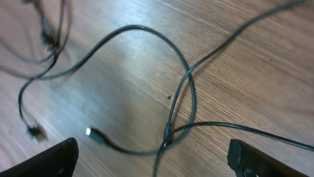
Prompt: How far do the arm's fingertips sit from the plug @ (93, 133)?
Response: 157 mm

